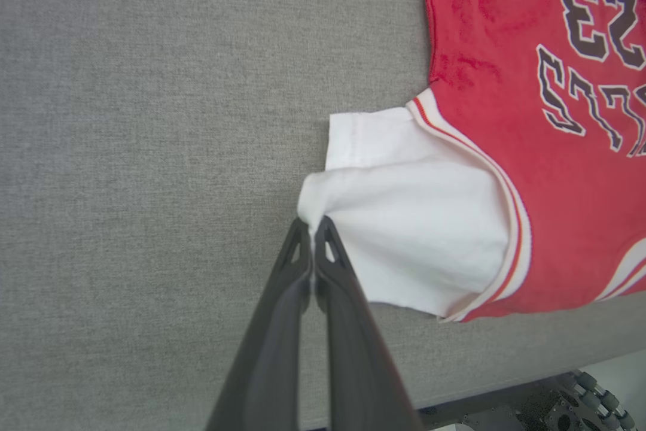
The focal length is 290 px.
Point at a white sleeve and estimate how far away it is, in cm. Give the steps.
Position in the image: (408, 196)
Endpoints: (326, 158), (490, 282)
Span in pixels = sqrt((490 - 326)**2 + (282 - 158)**2) = 206 px
True span ~ 10.7 cm
Depth = focal length * true span / span in pixels = 290 * 10.7 / 206 = 15.1 cm
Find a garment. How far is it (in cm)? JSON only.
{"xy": [552, 99], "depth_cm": 19.3}
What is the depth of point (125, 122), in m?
0.144
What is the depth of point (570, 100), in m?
0.197
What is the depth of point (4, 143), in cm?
13.4
